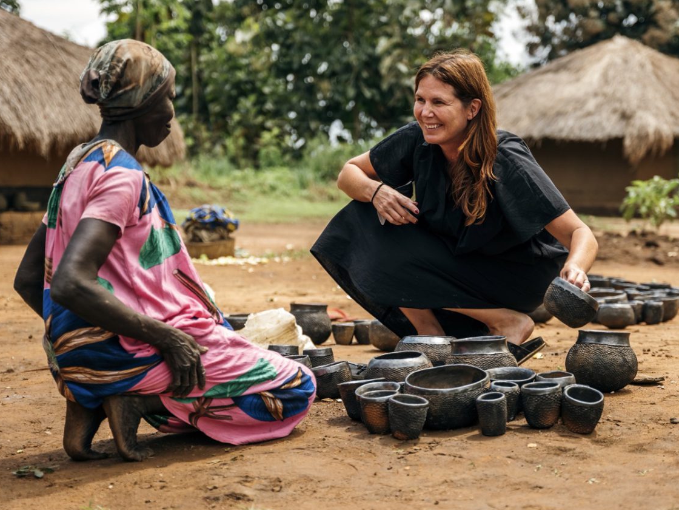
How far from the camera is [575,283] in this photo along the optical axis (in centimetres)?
315

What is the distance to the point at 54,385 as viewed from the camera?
3.67m

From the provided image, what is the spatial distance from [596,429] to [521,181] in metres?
1.14

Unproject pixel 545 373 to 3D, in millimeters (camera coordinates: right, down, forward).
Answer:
(748, 431, 3066)

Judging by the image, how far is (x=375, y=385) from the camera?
9.71 feet

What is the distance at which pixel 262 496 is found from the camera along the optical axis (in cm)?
223

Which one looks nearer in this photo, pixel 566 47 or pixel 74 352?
pixel 74 352

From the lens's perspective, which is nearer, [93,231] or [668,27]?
[93,231]

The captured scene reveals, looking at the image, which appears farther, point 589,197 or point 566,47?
point 566,47

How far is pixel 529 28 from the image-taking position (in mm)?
20302

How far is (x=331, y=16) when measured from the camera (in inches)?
760

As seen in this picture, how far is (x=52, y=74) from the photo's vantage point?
1055 cm

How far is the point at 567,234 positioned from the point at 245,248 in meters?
7.28

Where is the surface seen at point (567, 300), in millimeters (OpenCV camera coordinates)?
(834, 167, 3082)

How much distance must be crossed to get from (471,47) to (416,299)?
654 inches

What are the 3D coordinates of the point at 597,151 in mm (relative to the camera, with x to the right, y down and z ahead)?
(4626, -1854, 15122)

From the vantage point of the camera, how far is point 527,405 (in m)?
2.76

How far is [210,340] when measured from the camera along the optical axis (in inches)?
101

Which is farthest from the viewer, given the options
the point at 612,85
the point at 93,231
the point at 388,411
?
the point at 612,85

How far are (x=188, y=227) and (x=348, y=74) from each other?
10887 mm

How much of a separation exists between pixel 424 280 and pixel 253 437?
130 centimetres

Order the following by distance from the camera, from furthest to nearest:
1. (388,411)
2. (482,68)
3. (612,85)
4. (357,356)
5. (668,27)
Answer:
(668,27) > (612,85) > (357,356) > (482,68) > (388,411)

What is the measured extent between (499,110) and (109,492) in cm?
1427
